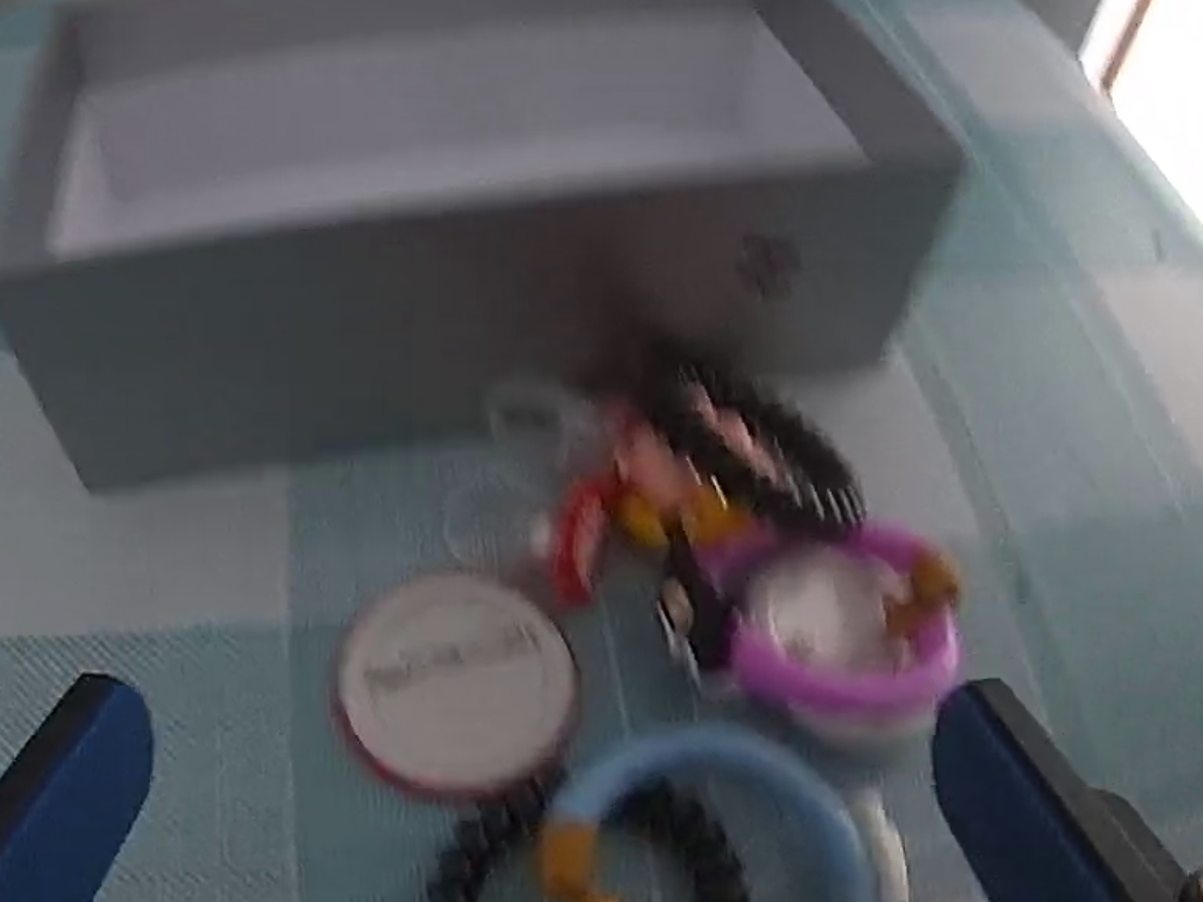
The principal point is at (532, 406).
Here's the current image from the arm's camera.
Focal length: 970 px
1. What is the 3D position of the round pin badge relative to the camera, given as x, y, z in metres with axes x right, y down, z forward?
(-0.014, 0.043, 0.164)
